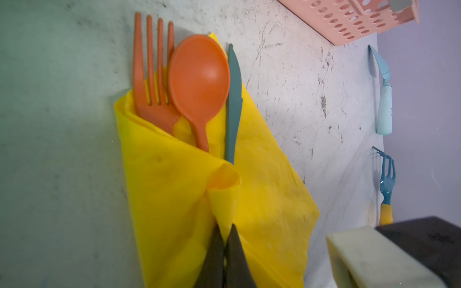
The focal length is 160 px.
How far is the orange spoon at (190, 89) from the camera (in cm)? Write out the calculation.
True size ≈ 3.7 cm
Endpoints: (168, 84), (226, 98)
Apparent size = √((226 − 168)² + (98 − 84)²) = 60 px
Distance from the camera = focal length × true size / apparent size = 160 × 3.7 / 60 = 9.9 cm
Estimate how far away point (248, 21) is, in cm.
13.8
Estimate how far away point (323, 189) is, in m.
0.205
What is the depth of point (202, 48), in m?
0.097
